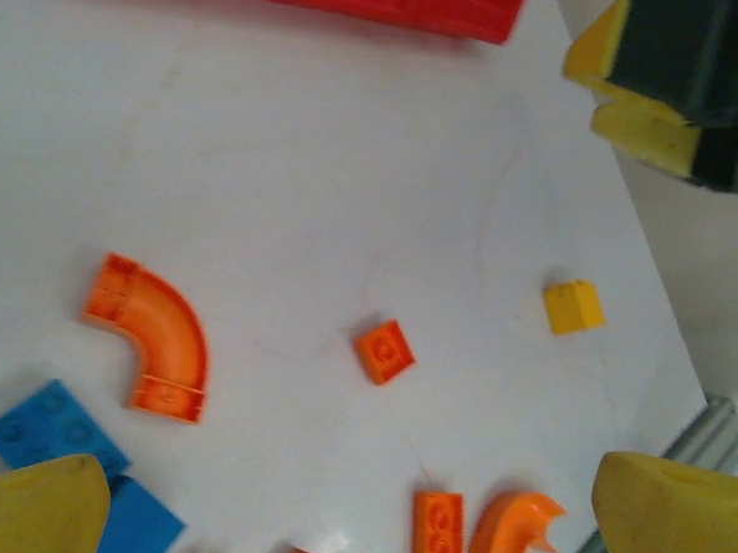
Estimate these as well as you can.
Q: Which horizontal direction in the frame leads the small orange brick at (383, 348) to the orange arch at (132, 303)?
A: Left
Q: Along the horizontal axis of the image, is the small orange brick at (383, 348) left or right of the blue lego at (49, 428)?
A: Right
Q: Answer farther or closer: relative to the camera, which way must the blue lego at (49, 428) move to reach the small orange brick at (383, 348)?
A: Farther
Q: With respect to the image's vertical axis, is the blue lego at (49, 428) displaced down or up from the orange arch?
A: Down
